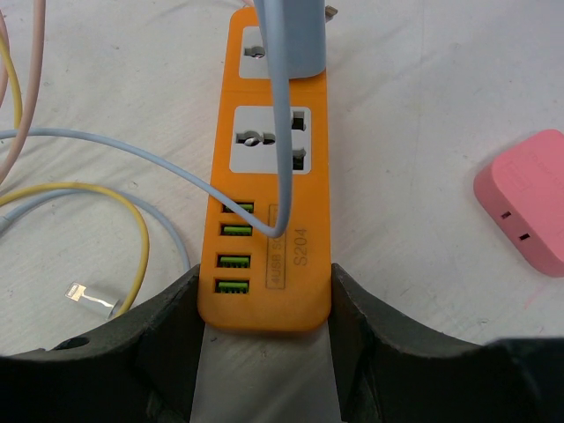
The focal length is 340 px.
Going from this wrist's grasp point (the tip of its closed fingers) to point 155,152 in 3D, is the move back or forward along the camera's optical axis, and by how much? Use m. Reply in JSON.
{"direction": "forward", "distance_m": 0.030}

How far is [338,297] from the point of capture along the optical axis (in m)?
0.12

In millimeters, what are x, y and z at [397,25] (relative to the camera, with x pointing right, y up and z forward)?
(71, 122, 219)

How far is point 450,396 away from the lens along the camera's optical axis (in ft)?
0.16

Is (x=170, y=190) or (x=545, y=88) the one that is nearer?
(x=170, y=190)

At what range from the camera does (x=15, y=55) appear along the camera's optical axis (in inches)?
7.76

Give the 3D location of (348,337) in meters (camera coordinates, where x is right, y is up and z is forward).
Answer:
(0.018, -0.037, 0.102)

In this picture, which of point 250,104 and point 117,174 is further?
point 117,174

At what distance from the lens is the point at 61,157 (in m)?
0.17

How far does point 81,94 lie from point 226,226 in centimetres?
12.8

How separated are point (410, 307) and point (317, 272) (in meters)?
0.06

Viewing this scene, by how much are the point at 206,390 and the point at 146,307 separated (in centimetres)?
6.2

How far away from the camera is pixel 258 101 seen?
0.495 feet

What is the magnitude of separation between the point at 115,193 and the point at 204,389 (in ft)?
0.32

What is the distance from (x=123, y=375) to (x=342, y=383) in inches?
2.93

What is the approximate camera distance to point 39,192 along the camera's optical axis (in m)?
0.17

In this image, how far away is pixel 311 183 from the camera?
138mm

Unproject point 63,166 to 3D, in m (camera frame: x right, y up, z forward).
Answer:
(-0.114, 0.024, 0.172)

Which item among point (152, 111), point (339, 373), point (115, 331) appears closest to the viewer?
point (115, 331)

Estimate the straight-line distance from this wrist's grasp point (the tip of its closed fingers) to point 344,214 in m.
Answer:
0.05

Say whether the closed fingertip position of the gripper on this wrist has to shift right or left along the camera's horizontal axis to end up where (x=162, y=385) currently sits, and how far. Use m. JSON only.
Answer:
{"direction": "left", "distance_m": 0.024}

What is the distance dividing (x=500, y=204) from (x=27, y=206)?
22.7cm

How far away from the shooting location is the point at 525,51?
0.21 meters

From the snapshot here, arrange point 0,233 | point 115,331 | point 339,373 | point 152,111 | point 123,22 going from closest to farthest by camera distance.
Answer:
point 115,331 → point 339,373 → point 0,233 → point 152,111 → point 123,22

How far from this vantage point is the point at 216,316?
12.1 centimetres

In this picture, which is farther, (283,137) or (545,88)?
(545,88)

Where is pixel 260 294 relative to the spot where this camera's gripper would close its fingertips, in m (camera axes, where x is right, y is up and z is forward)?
(-0.002, -0.004, -0.025)
